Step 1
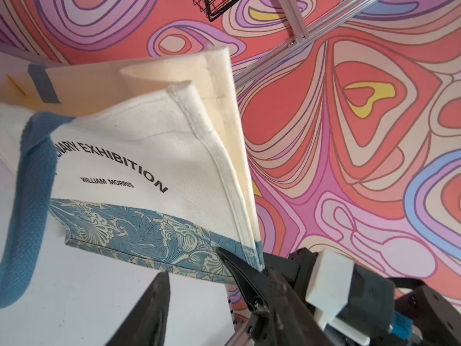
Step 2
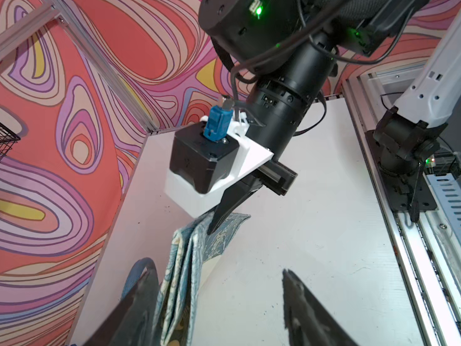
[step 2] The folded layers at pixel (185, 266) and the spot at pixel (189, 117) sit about 75.5 centimetres from each other.
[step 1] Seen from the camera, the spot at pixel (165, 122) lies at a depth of 11.9 centimetres.
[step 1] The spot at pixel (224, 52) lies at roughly 10.2 centimetres from the camera.
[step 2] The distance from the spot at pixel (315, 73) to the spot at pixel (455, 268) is 41.2 centimetres.
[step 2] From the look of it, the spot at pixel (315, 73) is 19.0 centimetres from the camera.
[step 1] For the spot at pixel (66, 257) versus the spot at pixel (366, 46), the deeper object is the spot at pixel (366, 46).
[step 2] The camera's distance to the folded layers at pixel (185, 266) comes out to 15.2 centimetres.
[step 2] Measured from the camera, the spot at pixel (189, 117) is 84.2 centimetres away.
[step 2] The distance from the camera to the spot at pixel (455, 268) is 37.4 centimetres.
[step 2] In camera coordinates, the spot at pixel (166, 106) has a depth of 80.9 centimetres.
